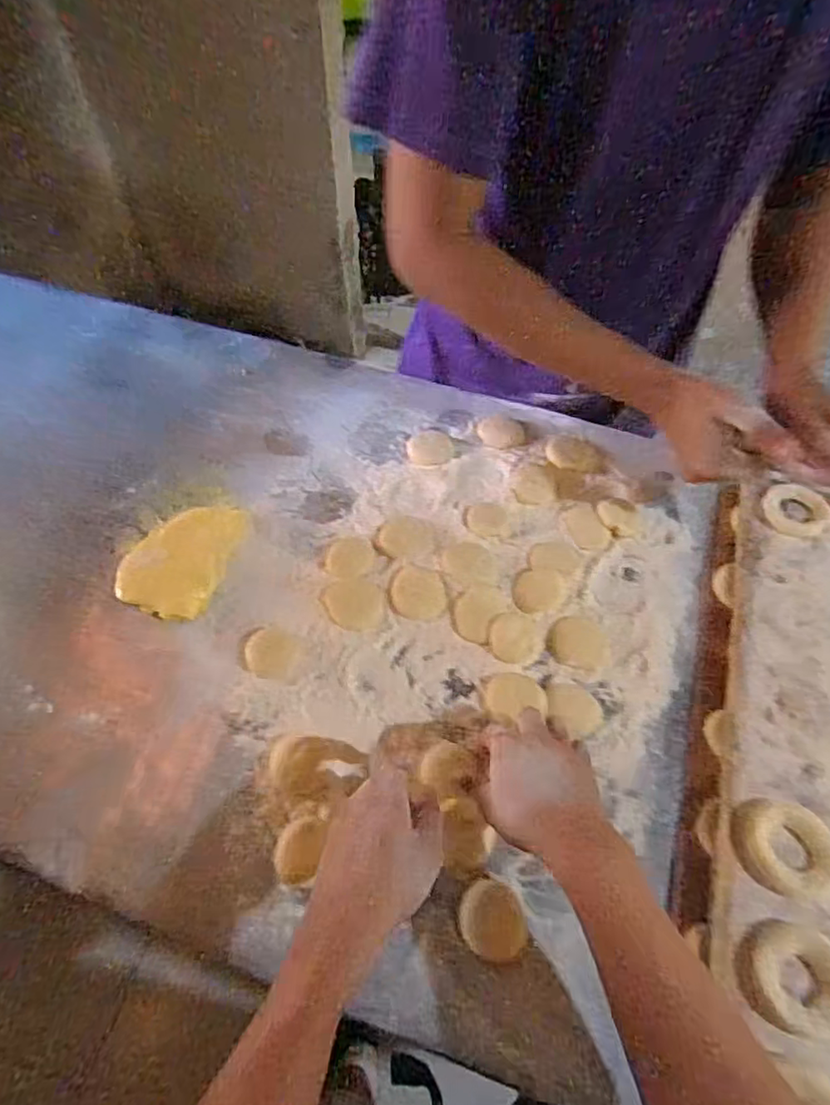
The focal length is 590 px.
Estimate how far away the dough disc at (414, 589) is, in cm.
60.0
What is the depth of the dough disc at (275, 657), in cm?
56.3
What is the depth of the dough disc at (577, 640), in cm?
57.9
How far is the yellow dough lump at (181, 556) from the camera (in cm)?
61.9
